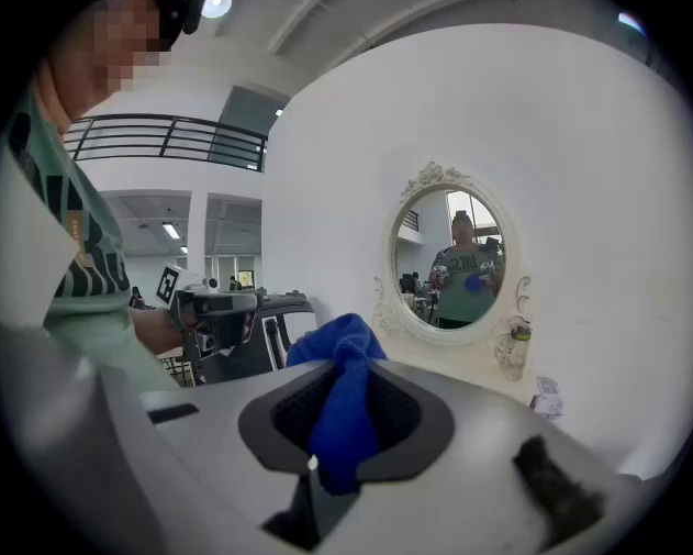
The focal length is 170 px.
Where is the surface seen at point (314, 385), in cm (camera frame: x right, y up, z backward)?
(-1.7, -5.8, -7.9)

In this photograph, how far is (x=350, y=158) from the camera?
0.900 meters

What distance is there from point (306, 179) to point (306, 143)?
41.4cm

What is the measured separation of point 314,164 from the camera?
1.185 meters

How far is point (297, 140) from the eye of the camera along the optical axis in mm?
1422

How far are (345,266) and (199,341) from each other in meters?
0.846

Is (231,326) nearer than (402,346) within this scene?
Yes

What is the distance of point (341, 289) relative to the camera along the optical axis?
40.26 inches

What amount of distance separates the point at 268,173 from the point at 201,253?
4.568 feet

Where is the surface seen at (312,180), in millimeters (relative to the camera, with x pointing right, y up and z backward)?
(-273, 772, -1210)

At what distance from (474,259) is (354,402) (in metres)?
0.655

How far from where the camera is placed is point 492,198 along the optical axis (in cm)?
41.7

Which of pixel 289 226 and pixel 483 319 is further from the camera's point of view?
pixel 289 226

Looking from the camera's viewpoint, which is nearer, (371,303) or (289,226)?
(371,303)

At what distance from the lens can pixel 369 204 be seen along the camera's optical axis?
0.818 metres

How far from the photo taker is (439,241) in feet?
2.014

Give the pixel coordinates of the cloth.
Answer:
(342, 381)

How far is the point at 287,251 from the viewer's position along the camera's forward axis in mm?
1567
